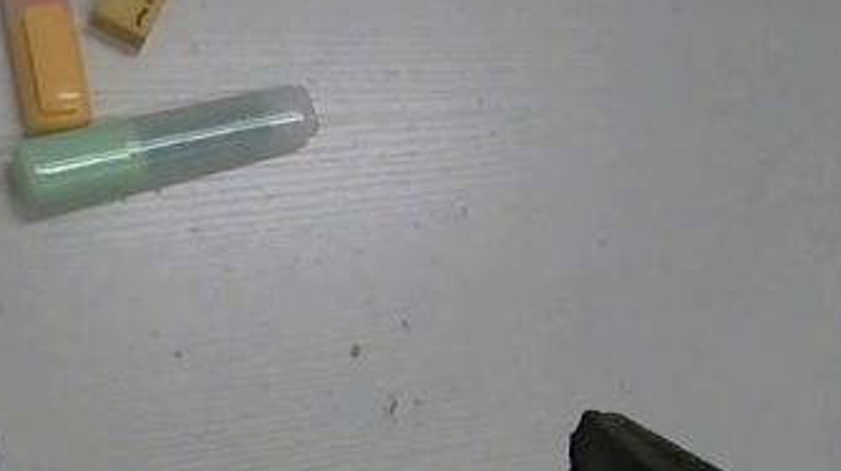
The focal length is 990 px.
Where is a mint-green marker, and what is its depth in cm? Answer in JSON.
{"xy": [112, 159], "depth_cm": 35.4}
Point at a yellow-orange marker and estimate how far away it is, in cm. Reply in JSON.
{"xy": [44, 44], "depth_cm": 35.4}
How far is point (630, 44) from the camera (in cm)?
45.8
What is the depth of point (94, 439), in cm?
35.1
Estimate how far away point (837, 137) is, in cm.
48.9
